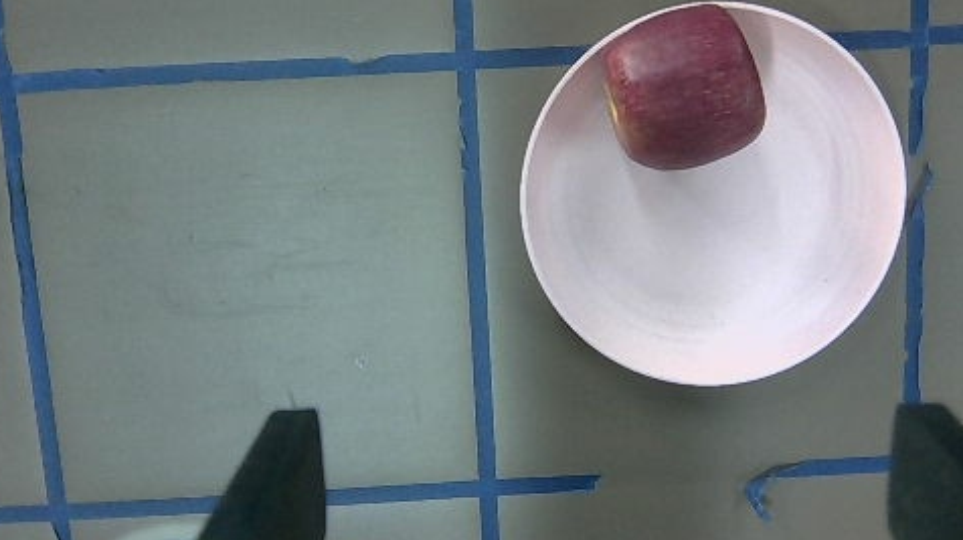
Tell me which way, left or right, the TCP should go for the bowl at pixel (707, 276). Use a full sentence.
The bowl at pixel (707, 276) lies to the gripper's right.
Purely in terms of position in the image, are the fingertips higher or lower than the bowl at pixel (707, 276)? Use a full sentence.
The fingertips are lower in the image.
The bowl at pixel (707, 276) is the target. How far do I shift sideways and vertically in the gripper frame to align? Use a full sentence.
The alignment correction needed for the bowl at pixel (707, 276) in gripper coordinates is 0.072 metres right and 0.072 metres down.
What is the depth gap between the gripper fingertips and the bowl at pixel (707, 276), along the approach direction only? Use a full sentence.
The remaining forward travel before the fingers are even with the bowl at pixel (707, 276) is 0.344 metres.
